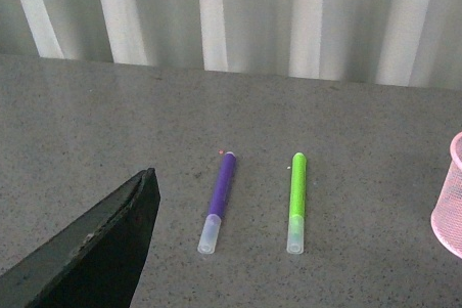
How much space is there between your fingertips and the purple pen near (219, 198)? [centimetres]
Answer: I estimate 34.4 cm.
